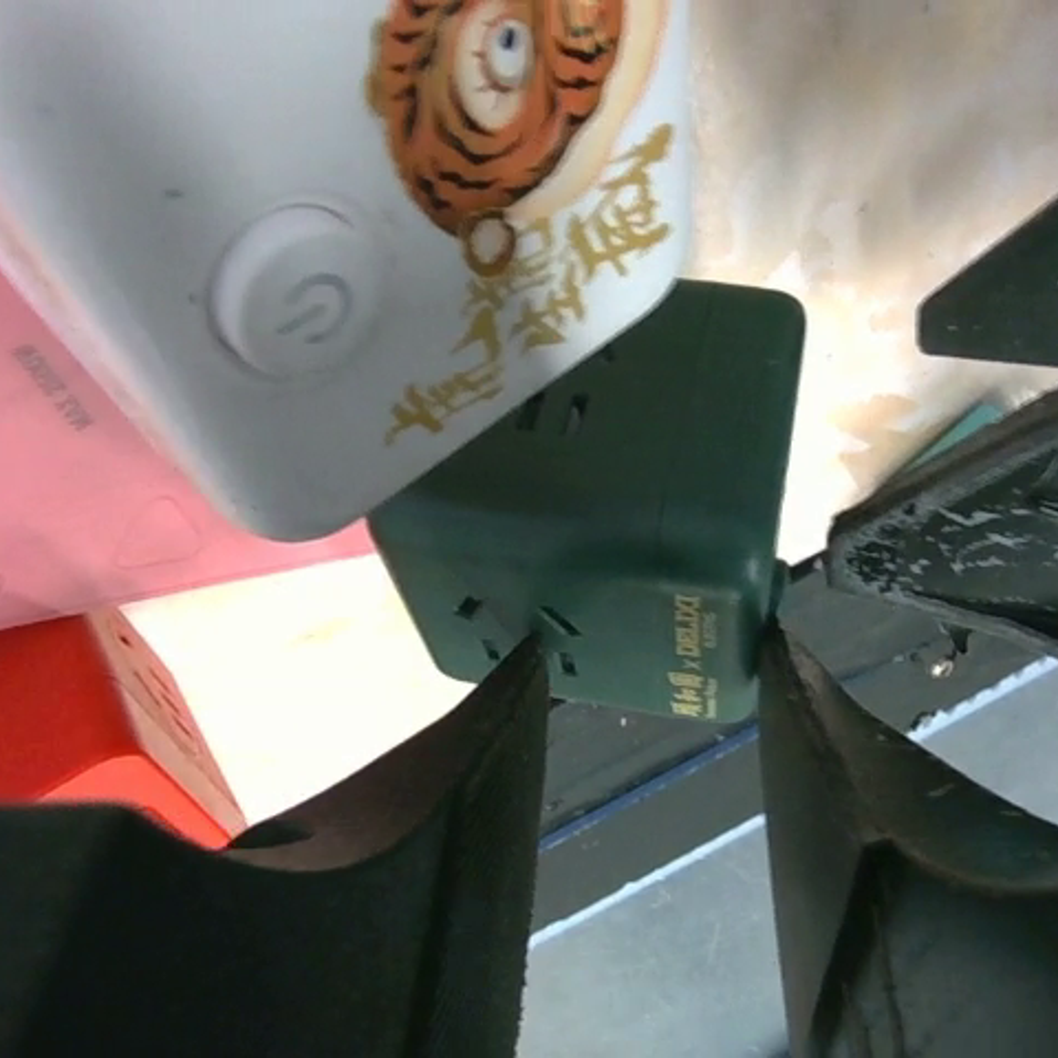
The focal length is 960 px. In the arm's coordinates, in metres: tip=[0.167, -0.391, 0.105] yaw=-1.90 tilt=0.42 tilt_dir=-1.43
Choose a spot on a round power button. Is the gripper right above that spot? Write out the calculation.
Round power button: pixel (294, 281)
Where the gripper would land: (657, 652)
Offset right in the image ≈ -0.039 m
Offset up in the image ≈ 0.080 m
Image right, in the arm's axes = (cos(yaw), sin(yaw)) = (cos(-1.90), sin(-1.90)) = (-0.323, -0.946)
Image up, in the arm's axes = (-sin(yaw), cos(yaw)) = (0.946, -0.323)
Move = offset right × image right + offset up × image up = -0.039 × (-0.323, -0.946) + 0.080 × (0.946, -0.323) = (0.088, 0.011) m
Goal = tip + move = (0.167, -0.391) + (0.088, 0.011) = (0.255, -0.380) m
Distance to move = √(0.088² + 0.011²) = 0.089 m
Lined up (within 0.02 m)? 0.089 ≥ 0.02, so no
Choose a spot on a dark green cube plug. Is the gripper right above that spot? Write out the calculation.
Dark green cube plug: pixel (585, 530)
Where the gripper would land: (657, 652)
Offset right in the image ≈ -0.011 m
Offset up in the image ≈ 0.028 m
Image right, in the arm's axes = (cos(yaw), sin(yaw)) = (cos(-1.90), sin(-1.90)) = (-0.323, -0.946)
Image up, in the arm's axes = (-sin(yaw), cos(yaw)) = (0.946, -0.323)
Move = offset right × image right + offset up × image up = -0.011 × (-0.323, -0.946) + 0.028 × (0.946, -0.323) = (0.030, 0.001) m
Goal = tip + move = (0.167, -0.391) + (0.030, 0.001) = (0.197, -0.390) m
Distance to move = √(0.030² + 0.001²) = 0.030 m
Lined up (within 0.02 m)? 0.030 ≥ 0.02, so no
